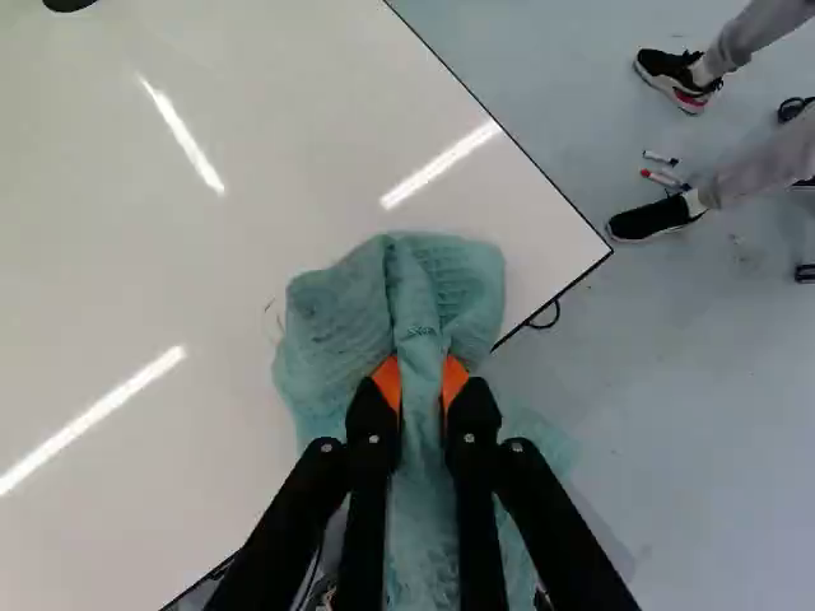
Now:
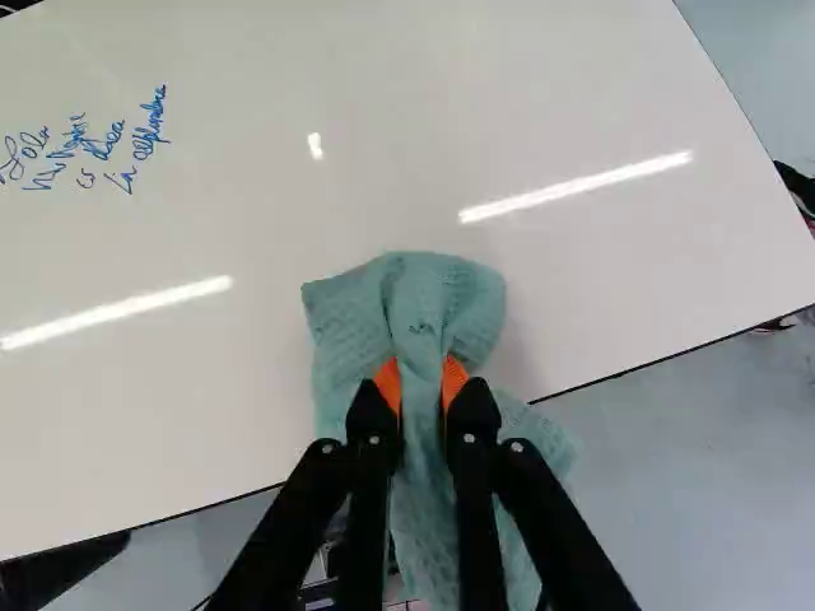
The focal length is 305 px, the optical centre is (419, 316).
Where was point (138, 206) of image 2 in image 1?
out of view
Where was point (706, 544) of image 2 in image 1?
[686, 449]
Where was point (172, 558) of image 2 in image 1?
out of view
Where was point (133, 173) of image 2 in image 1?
out of view
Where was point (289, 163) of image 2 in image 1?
out of view
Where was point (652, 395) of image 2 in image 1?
[591, 329]
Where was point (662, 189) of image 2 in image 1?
[366, 205]
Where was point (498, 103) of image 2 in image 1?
[152, 170]
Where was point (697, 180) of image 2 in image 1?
[404, 178]
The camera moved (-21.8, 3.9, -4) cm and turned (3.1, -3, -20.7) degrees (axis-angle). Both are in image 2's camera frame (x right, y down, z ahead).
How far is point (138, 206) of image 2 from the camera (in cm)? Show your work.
Match in image 1: out of view, so can't triangulate
Depth by eye: about 26.7 cm
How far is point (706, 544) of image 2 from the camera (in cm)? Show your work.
Match in image 1: (686, 449)
Lens distortion: too large to triangulate
Depth by eye: about 92.0 cm
